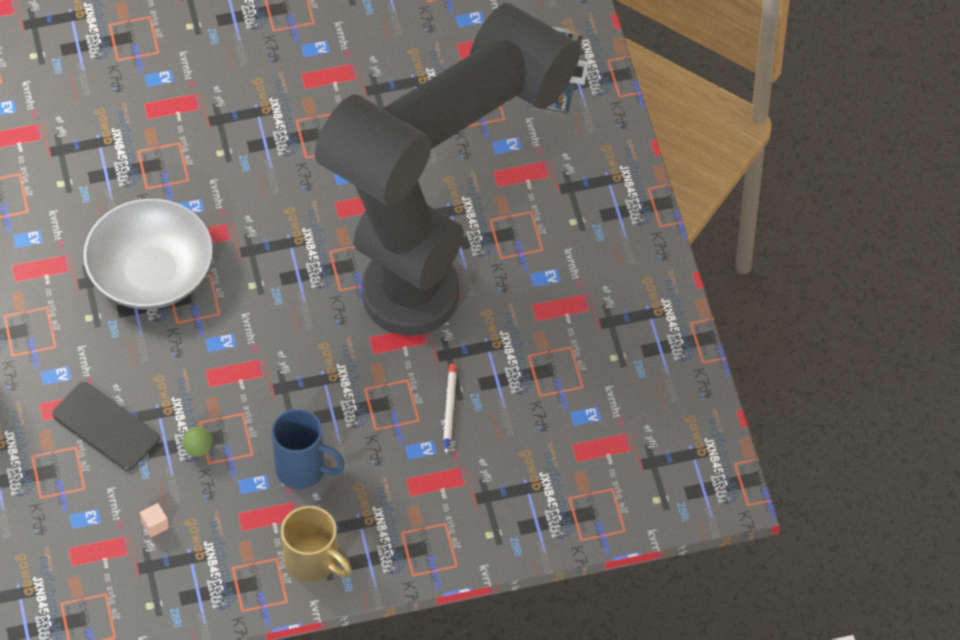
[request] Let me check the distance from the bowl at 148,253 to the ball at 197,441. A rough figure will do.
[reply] ~0.4 meters.
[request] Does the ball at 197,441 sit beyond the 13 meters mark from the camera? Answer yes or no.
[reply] No.
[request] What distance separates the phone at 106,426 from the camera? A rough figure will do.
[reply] ~5.3 meters.
